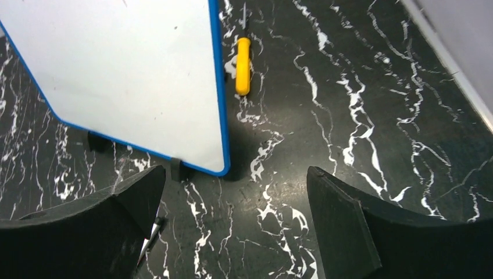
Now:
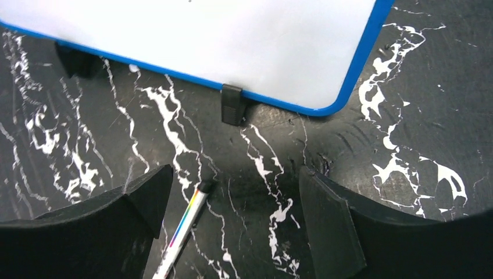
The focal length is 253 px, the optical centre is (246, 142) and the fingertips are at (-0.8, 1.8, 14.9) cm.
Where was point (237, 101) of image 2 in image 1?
[178, 167]
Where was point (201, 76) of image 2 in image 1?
[162, 152]
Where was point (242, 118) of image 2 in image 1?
[185, 179]
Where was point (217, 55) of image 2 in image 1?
[168, 143]
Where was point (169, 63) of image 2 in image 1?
[147, 145]
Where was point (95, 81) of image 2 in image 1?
[105, 154]
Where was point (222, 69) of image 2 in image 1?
[171, 149]
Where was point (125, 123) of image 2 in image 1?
[118, 180]
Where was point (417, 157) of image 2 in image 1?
[281, 204]
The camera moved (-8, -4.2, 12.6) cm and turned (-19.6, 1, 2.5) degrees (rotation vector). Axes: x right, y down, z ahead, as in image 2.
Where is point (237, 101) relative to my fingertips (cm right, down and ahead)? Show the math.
In image 1: (178, 167)
Lens distortion: small
Without the rotation = (178, 167) rotated by (19.6, -1, -2.5) degrees = (171, 82)
Disparity in x = 171 − 237 = -66 px
Pixels from centre = 171 − 246 = -75 px
Depth = (focal length × move right − pixels from centre × move ahead) / disparity = (253 × (-8) − (-75) × 12.6) / (-66) = (-2024 − (-945)) / (-66) = -1079 / (-66) = 16.3 cm
Right of the camera = (x − centre x) × depth / focal length = (237 − 246) × 16.3 / 253 = -0.6 cm
Down from the camera = (y − centre y) × depth / focal length = (101 − 142) × 16.3 / 253 = -2.6 cm
Offset = (right, down, depth) − fingertips = (-0.6, -2.6, 16.3) − (-0.8, 1.8, 14.9) = (0.2, -4.4, 1.4) cm
Would the fingertips close on that exact spot? no
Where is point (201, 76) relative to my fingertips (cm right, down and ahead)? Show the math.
In image 1: (162, 152)
Lens distortion: small
Without the rotation = (162, 152) rotated by (19.6, -1, -2.5) degrees = (152, 67)
Disparity in x = 152 − 201 = -49 px
Pixels from centre = 152 − 246 = -94 px
Depth = (focal length × move right − pixels from centre × move ahead) / disparity = (253 × (-8) − (-94) × 12.6) / (-49) = (-2024 − (-1184.4)) / (-49) = -839.6 / (-49) = 17.1 cm
Right of the camera = (x − centre x) × depth / focal length = (201 − 246) × 17.1 / 253 = -3.0 cm
Down from the camera = (y − centre y) × depth / focal length = (76 − 142) × 17.1 / 253 = -4.5 cm
Offset = (right, down, depth) − fingertips = (-3.0, -4.5, 17.1) − (-0.8, 1.8, 14.9) = (-2.2, -6.3, 2.2) cm
Would the fingertips close on that exact spot? no
